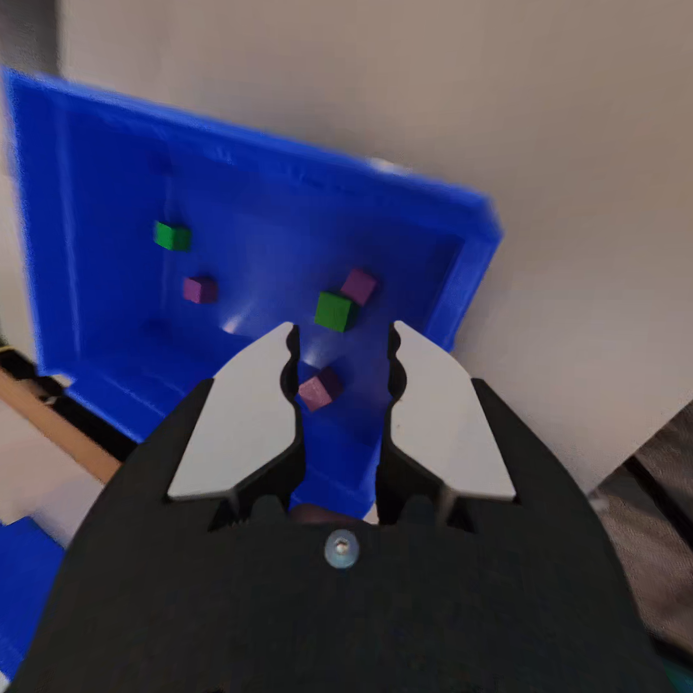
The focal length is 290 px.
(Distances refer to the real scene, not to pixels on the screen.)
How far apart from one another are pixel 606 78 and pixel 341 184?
147 mm

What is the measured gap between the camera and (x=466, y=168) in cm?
18.2

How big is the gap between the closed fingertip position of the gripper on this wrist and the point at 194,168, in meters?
0.227

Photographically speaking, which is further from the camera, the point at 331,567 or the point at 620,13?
the point at 620,13

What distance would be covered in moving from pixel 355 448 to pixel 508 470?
0.670ft

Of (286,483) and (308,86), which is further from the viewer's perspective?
(308,86)

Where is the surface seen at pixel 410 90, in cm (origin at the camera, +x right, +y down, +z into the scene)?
(4.0, -16.1, 18.3)

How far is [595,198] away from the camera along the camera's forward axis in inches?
6.43

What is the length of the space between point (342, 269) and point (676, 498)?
3.951 ft

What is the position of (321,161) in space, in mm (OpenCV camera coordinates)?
(-10, -75, 117)

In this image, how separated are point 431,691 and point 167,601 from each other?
0.038m

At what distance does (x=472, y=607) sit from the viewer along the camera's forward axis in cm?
4.3

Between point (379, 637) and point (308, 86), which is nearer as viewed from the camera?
point (379, 637)

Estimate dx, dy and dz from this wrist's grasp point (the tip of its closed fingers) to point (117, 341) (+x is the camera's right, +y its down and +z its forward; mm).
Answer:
(-226, 5, 145)

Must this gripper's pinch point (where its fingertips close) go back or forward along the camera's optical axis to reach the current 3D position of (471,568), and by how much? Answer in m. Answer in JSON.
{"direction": "back", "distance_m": 0.097}

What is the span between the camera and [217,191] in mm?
252

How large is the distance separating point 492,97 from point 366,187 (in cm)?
10.4

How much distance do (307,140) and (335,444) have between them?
243mm

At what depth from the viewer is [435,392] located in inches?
3.41

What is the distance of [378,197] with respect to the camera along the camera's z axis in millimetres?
160

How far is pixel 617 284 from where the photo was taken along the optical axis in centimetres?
16.9

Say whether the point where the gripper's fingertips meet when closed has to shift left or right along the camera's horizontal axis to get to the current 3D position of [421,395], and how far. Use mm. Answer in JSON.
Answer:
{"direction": "right", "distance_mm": 23}

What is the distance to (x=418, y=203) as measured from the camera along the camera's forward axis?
136 millimetres

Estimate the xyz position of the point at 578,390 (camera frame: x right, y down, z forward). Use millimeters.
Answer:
(153, 29, 192)

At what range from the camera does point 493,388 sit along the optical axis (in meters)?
0.211

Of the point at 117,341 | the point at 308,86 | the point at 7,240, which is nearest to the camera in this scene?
the point at 308,86

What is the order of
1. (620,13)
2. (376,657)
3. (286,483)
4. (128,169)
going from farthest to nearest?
(128,169) → (620,13) → (286,483) → (376,657)
